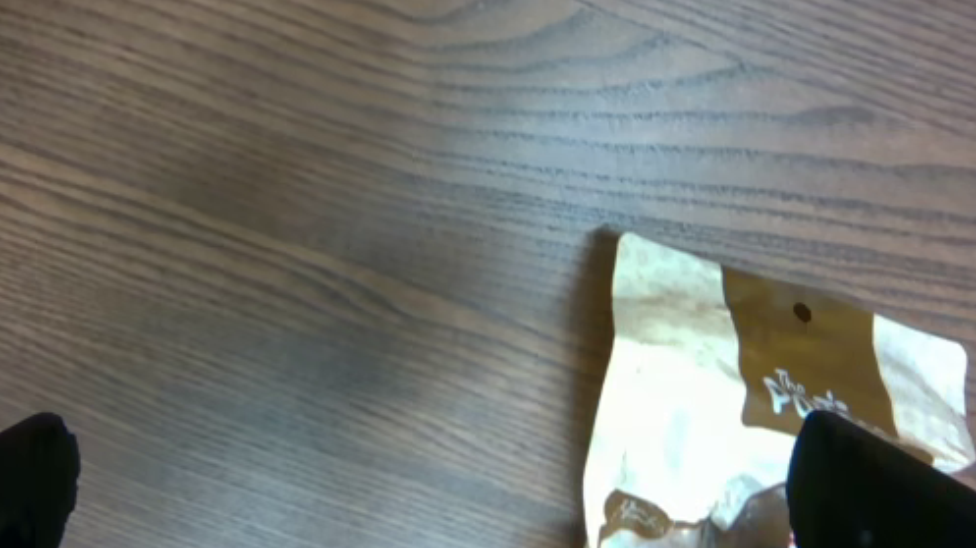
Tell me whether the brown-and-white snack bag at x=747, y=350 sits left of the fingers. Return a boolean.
False
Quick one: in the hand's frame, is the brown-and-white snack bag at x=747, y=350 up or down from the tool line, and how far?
0.068 metres down
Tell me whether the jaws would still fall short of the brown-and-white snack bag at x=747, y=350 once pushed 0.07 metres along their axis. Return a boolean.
True
